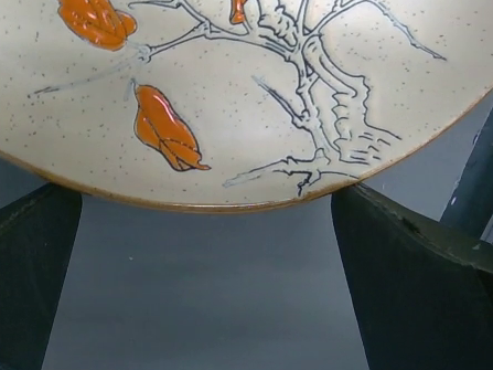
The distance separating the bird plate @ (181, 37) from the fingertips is 5.3 cm.
